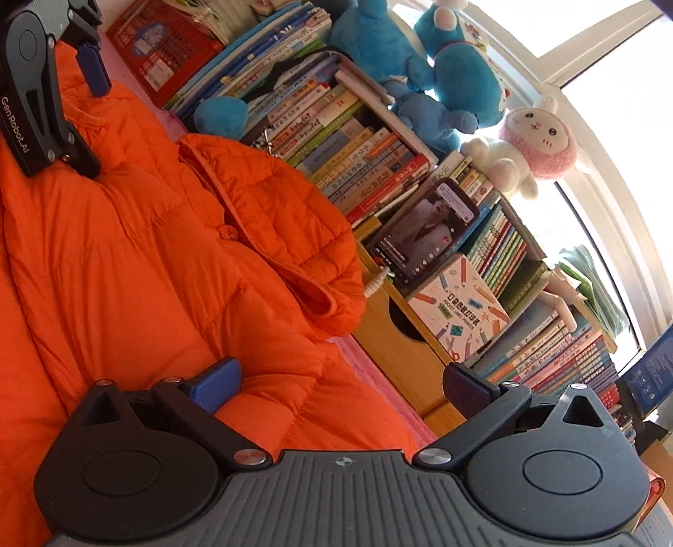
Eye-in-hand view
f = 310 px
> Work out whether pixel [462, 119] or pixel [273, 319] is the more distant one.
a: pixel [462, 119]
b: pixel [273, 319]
a
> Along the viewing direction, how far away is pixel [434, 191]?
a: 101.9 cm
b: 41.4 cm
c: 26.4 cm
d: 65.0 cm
b
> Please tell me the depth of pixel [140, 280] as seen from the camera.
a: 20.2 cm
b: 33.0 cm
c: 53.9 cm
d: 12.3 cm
d
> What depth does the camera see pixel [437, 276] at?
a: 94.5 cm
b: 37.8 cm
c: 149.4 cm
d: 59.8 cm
b
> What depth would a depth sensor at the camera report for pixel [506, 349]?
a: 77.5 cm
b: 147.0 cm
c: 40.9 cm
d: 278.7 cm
c
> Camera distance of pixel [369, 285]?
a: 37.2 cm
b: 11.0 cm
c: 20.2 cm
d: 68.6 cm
a
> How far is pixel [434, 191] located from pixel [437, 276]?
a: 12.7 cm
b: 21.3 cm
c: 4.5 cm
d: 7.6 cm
a
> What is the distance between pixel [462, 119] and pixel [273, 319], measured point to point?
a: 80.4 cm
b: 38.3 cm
b
